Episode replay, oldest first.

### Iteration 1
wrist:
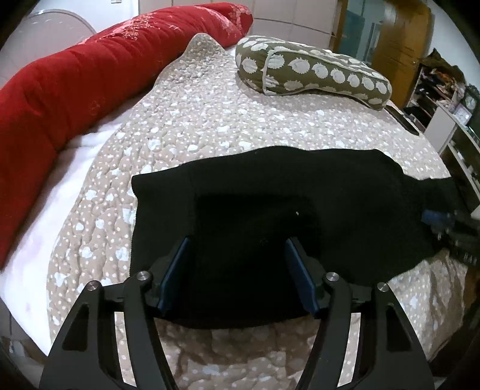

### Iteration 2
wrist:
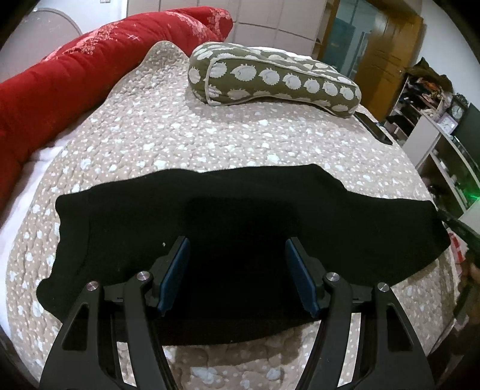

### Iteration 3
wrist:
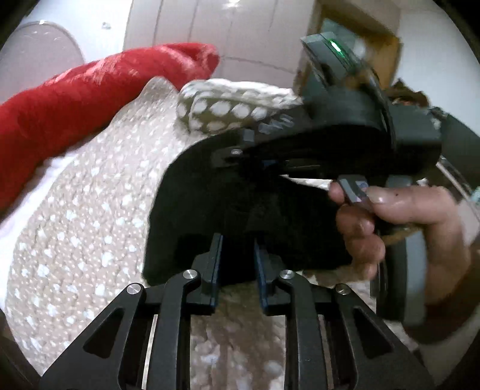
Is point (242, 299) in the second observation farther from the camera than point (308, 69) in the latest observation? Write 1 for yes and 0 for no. 0
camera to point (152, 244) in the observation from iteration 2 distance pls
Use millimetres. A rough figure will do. 119
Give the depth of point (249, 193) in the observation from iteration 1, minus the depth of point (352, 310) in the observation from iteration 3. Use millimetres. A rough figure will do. 86
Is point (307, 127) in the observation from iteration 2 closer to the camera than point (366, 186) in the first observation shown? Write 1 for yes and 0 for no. 0
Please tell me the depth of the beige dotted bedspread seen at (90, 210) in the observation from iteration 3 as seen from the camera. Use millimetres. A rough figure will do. 199
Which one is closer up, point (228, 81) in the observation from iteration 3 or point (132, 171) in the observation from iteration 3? point (132, 171) in the observation from iteration 3
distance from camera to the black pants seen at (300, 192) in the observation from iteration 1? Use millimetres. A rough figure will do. 144
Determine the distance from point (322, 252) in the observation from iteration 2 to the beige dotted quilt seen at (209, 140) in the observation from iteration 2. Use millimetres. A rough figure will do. 199
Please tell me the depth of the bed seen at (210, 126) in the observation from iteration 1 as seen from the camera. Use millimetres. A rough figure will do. 240
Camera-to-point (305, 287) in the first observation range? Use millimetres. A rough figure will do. 77
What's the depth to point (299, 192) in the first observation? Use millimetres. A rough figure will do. 144
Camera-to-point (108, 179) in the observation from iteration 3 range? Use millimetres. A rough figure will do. 244
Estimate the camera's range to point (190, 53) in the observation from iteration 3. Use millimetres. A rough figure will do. 874
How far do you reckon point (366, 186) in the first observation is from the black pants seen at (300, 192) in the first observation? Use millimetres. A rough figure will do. 79
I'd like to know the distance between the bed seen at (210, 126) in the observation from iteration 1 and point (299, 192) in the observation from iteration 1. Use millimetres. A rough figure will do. 159
